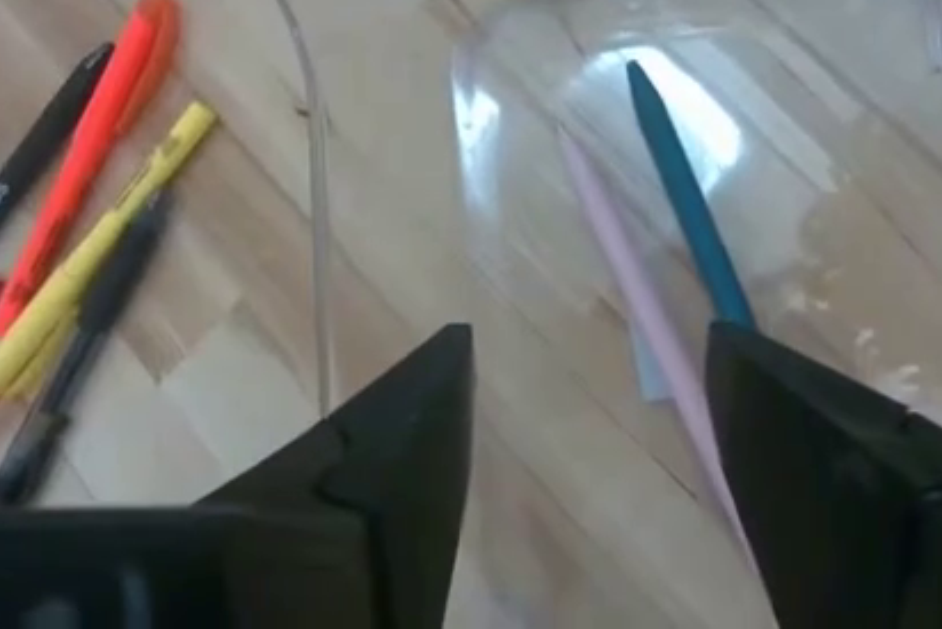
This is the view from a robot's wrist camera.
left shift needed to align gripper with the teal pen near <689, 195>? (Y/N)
N

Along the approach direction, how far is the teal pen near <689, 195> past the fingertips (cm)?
around 11.5 cm

